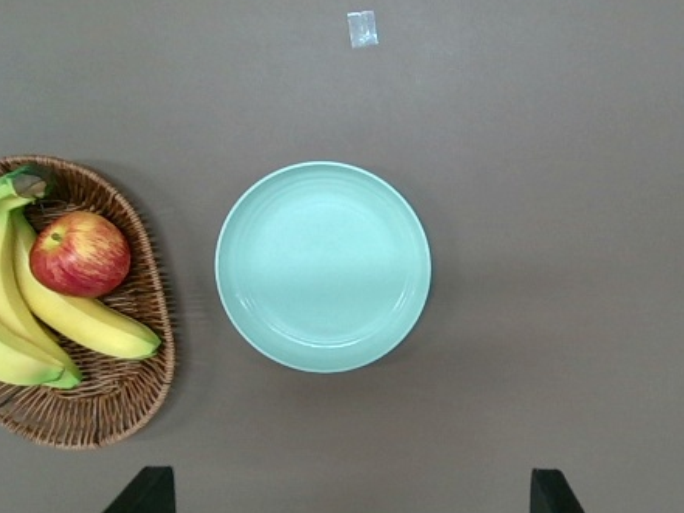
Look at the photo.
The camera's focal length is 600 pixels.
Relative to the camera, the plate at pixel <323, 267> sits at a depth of 58 cm.
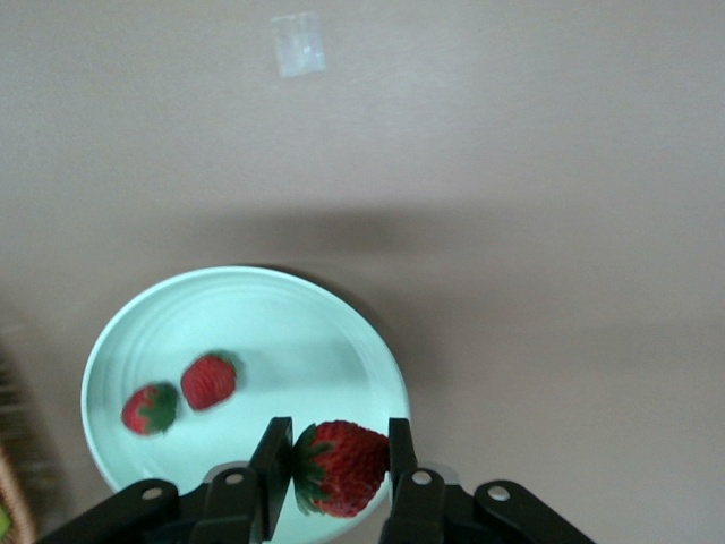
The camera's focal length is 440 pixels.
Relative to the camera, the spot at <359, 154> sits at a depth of 25 cm.
